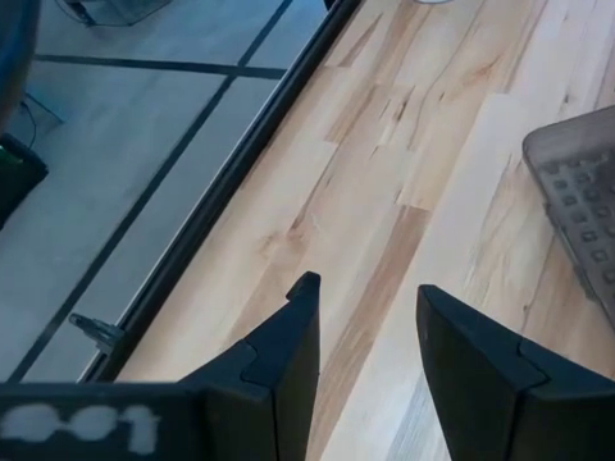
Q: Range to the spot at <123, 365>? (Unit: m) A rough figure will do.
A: 0.42
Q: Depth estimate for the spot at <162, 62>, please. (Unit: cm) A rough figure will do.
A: 263
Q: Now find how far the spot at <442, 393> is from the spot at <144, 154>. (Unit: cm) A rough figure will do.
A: 228
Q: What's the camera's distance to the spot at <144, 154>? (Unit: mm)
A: 2159
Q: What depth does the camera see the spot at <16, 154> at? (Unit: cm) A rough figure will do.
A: 233
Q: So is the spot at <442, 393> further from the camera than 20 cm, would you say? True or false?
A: false
